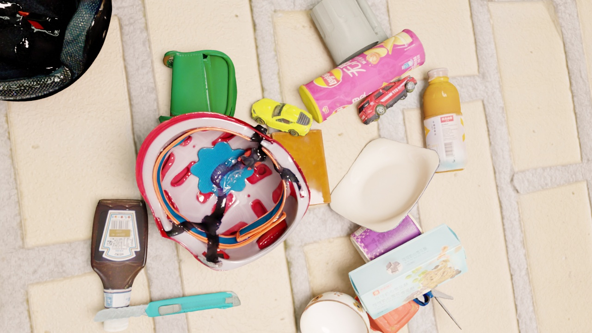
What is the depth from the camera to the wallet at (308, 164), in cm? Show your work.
Edge pixels: (310, 129), (320, 204)
Physical size across the line of sight ≈ 12.8 cm
Apparent size = sqrt((320 - 310)^2 + (204 - 129)^2) = 76 px
Focal length ≈ 420 px
Distance = focal length * physical size / apparent size = 420 * 12.8 / 76 = 70.7 cm
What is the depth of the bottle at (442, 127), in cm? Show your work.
Edge pixels: (436, 68), (448, 171)
Physical size across the line of sight ≈ 19.0 cm
Apparent size = sqrt((448 - 436)^2 + (171 - 68)^2) = 104 px
Distance = focal length * physical size / apparent size = 420 * 19.0 / 104 = 76.7 cm
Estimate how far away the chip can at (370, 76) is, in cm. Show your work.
Edge pixels: (305, 107), (420, 42)
Physical size across the line of sight ≈ 22.5 cm
Apparent size = sqrt((420 - 305)^2 + (107 - 42)^2) = 132 px
Distance = focal length * physical size / apparent size = 420 * 22.5 / 132 = 71.6 cm
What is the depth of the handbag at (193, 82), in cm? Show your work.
Edge pixels: (160, 115), (233, 115)
Physical size across the line of sight ≈ 11.8 cm
Apparent size = 233 - 160 = 73 px
Distance = focal length * physical size / apparent size = 420 * 11.8 / 73 = 67.9 cm
